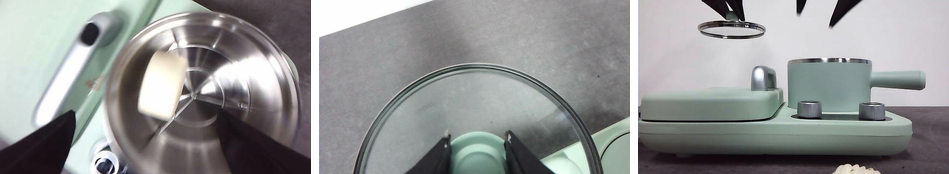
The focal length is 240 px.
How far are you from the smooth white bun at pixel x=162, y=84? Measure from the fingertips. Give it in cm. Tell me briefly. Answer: 8.1 cm from the fingertips.
